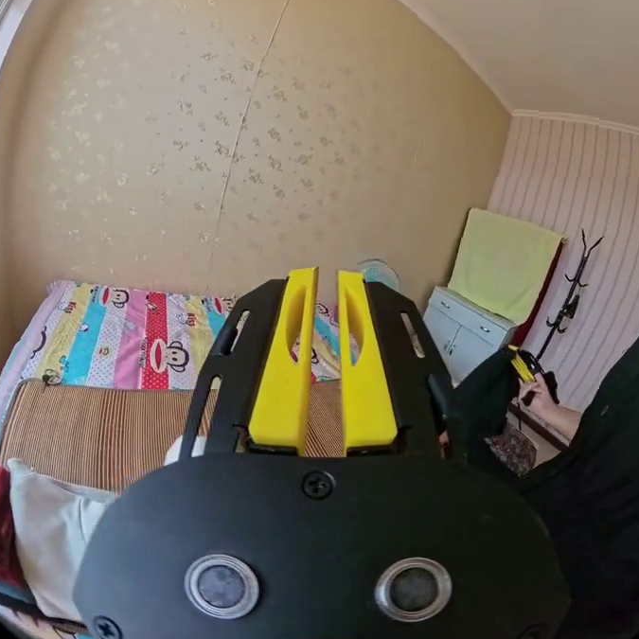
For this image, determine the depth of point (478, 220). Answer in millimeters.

2347 millimeters.

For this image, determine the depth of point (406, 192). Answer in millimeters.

1934 millimeters.

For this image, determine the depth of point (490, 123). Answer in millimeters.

1907 millimeters.

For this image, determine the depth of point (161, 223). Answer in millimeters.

1315 millimeters.

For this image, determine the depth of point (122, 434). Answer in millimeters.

692 millimeters.

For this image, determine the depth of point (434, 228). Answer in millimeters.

2273 millimeters.

